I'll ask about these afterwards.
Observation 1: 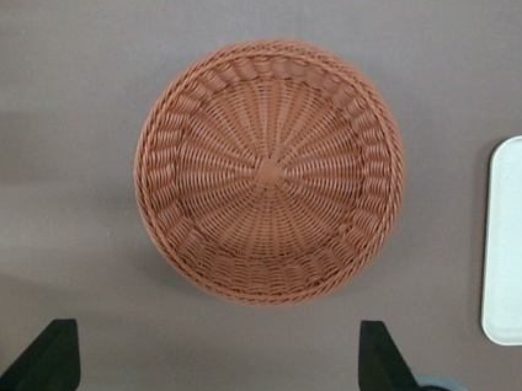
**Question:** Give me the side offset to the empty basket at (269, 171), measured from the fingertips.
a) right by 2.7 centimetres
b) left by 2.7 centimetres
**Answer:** a)

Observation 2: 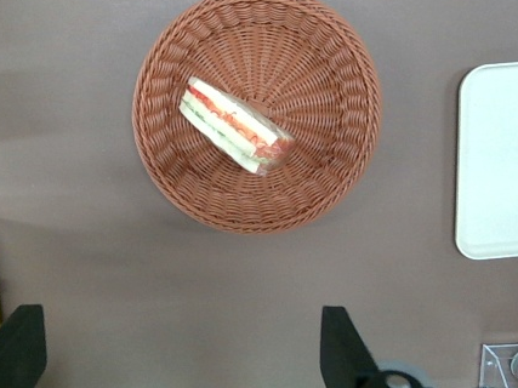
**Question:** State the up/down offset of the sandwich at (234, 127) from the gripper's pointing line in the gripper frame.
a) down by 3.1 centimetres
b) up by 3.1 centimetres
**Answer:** b)

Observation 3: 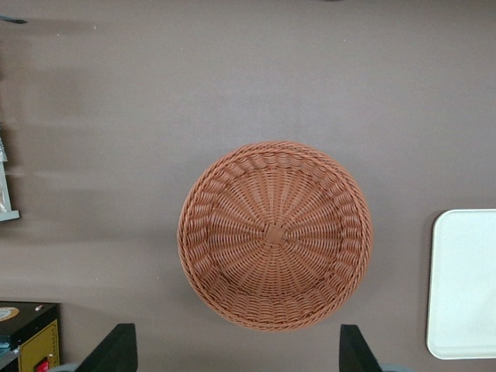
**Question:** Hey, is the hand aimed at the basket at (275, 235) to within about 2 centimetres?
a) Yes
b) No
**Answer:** b)

